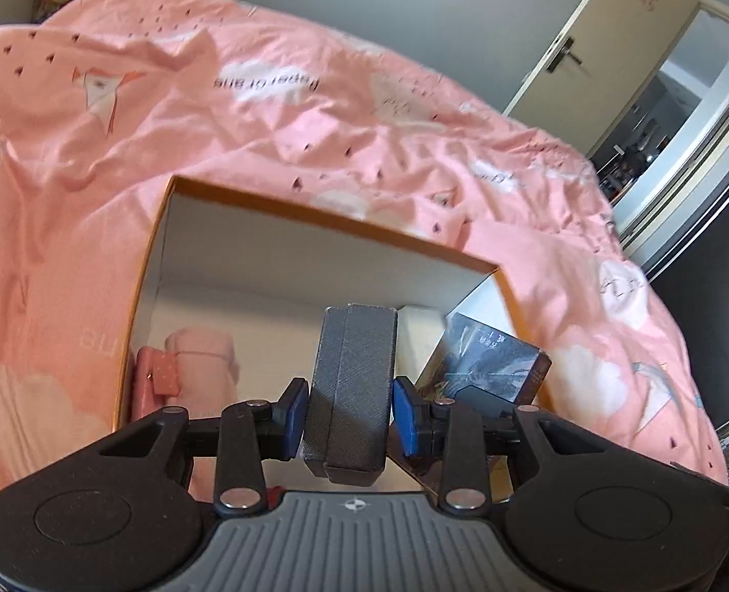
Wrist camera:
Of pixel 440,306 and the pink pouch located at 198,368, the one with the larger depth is pixel 440,306.
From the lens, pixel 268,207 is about 25.8 cm away.
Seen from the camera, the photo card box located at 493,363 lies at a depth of 17.8 cm.
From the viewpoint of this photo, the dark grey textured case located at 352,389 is 14.5 cm away.
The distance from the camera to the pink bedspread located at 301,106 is 54.3 cm.
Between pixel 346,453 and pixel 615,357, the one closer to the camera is pixel 346,453.
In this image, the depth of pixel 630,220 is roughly 271.0 cm.
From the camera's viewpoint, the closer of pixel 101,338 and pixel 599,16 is pixel 101,338.
